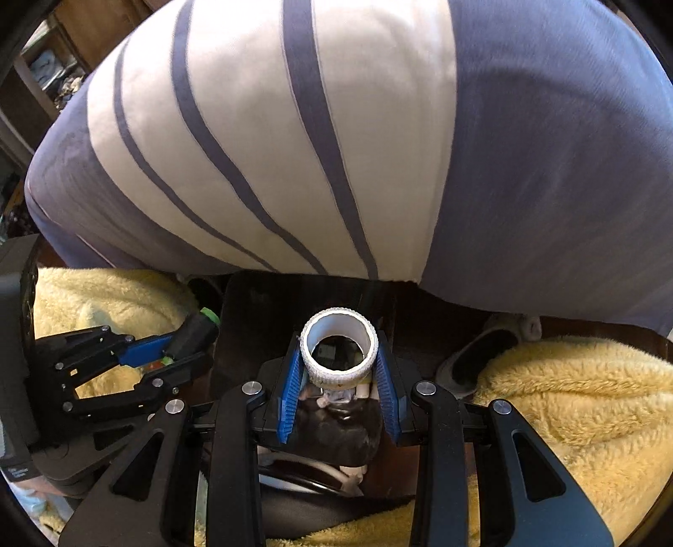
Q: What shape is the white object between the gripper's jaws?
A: It is a round, hollow ring, like a short tube.
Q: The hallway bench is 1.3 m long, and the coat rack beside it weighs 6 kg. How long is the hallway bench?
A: The hallway bench is 1.3 m long.
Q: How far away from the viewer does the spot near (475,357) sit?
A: It's roughly 0.369 metres from the lens.
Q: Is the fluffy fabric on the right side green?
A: No, it's yellow.
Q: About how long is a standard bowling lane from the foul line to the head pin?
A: About 18.3 metres (60 feet).
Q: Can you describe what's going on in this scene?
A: A black gripper with blue pads is holding a white ring-shaped roll above a dark, cluttered area. A big striped cushion in bluish purple and cream fills the top of the view, and fluffy yellow fabric lies on both sides.
